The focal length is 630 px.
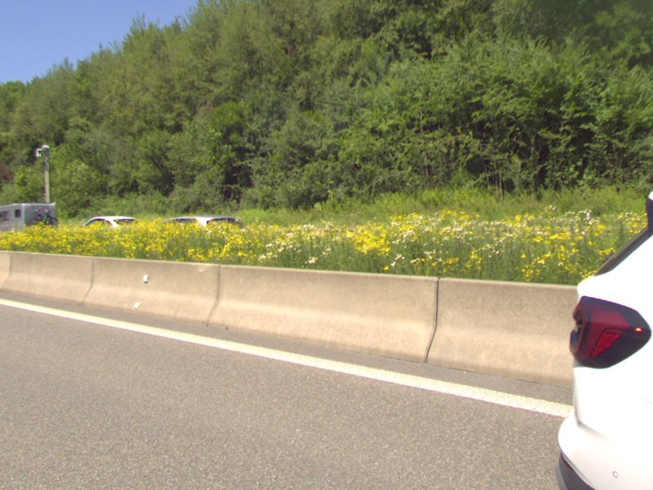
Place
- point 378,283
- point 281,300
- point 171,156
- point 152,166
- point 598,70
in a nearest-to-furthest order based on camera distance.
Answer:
1. point 378,283
2. point 281,300
3. point 598,70
4. point 171,156
5. point 152,166

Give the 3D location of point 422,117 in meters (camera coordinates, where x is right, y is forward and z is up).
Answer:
(6.31, 40.76, 8.08)

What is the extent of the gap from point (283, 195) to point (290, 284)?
3603cm

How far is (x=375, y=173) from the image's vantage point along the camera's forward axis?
127 ft

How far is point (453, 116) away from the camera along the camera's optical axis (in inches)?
1562

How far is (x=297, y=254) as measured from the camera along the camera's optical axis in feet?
26.9

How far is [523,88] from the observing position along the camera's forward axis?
3357 cm

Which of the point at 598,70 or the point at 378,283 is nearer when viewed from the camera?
the point at 378,283

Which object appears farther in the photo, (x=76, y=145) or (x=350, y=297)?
(x=76, y=145)

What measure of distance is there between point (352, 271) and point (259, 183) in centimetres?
4173

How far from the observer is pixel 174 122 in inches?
2416

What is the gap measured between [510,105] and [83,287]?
28.1 m

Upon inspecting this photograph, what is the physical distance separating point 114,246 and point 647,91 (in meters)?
28.1

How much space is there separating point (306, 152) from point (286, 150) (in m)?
1.62

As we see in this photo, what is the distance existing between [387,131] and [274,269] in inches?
1305

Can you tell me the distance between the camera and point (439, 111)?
35610 mm

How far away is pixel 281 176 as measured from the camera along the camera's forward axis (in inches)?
1933

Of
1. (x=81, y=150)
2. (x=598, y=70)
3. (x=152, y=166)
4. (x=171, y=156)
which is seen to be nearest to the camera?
(x=598, y=70)

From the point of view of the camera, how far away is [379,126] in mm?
39971

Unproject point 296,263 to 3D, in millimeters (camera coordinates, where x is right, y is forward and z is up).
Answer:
(-409, 8676, -239)

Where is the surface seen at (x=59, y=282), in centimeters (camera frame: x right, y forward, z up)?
(-492, 1176, -67)

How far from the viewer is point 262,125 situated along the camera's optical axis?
168 ft

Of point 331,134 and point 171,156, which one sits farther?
point 171,156
